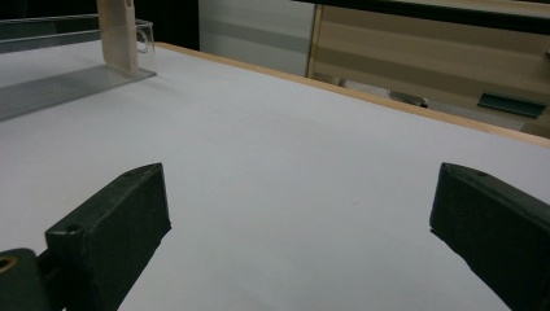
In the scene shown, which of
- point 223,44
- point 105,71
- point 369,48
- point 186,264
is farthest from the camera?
point 223,44

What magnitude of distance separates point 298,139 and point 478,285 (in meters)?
0.190

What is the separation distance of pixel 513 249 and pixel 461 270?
130 mm

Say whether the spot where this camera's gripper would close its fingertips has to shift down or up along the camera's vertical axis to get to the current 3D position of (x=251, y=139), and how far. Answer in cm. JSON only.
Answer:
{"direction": "up", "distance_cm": 2.3}

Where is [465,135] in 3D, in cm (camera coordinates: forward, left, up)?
(33.7, -23.0, 2.4)

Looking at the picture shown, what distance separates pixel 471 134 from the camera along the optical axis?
34.1 centimetres

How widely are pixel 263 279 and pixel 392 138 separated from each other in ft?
0.746

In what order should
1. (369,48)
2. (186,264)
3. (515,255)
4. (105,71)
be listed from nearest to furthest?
(515,255)
(186,264)
(105,71)
(369,48)

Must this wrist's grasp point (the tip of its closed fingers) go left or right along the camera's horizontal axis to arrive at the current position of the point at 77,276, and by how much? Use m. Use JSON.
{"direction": "left", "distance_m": 0.050}

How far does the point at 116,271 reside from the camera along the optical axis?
2.60 inches

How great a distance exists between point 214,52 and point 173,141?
65.30 inches

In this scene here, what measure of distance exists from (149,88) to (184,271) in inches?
11.79

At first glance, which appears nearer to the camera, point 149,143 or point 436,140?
point 149,143

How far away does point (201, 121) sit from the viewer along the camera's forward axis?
32.0cm

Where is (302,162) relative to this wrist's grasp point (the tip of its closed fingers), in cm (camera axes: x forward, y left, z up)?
(15.2, -1.8, 0.0)

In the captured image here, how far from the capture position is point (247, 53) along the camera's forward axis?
1.662 meters

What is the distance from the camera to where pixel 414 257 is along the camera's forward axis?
182mm

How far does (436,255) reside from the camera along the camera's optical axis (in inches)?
7.22

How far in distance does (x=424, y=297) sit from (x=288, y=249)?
3.23 inches

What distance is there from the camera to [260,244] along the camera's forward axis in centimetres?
18.3

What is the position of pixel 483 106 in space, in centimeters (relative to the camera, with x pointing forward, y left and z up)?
(122.2, -91.2, 21.1)

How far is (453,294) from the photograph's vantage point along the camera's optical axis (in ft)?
0.530

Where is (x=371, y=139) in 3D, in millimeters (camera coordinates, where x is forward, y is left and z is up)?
(312, -108, 18)

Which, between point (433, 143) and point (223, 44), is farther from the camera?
point (223, 44)

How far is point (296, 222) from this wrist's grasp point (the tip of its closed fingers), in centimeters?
9.8

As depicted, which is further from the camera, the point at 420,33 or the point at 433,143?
the point at 420,33

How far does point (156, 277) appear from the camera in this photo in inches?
6.23
